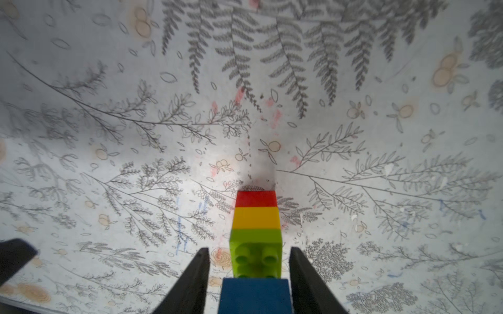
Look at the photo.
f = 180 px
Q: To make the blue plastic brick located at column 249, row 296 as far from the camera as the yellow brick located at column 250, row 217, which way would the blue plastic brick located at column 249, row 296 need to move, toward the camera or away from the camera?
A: away from the camera
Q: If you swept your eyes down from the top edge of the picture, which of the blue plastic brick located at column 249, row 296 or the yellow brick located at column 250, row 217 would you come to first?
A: the yellow brick
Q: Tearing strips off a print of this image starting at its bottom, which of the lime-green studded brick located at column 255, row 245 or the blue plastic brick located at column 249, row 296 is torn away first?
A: the blue plastic brick
